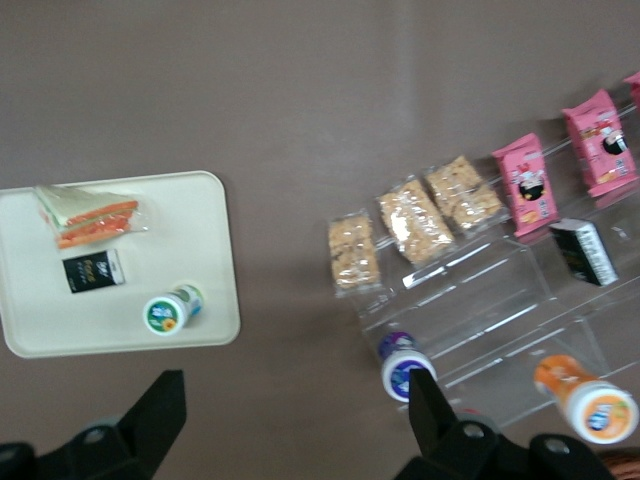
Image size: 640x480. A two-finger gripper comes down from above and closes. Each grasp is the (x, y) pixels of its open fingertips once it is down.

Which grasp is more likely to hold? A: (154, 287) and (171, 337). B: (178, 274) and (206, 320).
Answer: A

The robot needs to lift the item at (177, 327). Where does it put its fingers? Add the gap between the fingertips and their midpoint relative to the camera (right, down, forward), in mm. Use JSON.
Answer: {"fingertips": [[158, 287], [188, 332]], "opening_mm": 76, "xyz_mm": [-213, 98, 541]}

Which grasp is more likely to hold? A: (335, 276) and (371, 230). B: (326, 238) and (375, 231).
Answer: B

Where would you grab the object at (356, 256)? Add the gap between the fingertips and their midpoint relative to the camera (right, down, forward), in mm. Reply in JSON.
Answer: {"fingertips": [[324, 258], [382, 249]], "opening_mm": 84, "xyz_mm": [41, 19, 550]}

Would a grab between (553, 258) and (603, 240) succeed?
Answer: Yes

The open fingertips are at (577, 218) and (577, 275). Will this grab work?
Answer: No

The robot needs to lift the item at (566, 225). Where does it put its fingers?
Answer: [[551, 261], [604, 232]]

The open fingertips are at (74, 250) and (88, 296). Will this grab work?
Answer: Yes

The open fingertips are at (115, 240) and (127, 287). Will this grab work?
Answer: No

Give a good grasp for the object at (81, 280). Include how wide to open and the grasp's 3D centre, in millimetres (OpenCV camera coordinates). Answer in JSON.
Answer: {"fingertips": [[74, 250], [97, 294]], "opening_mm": 77, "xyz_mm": [-369, 49, 592]}

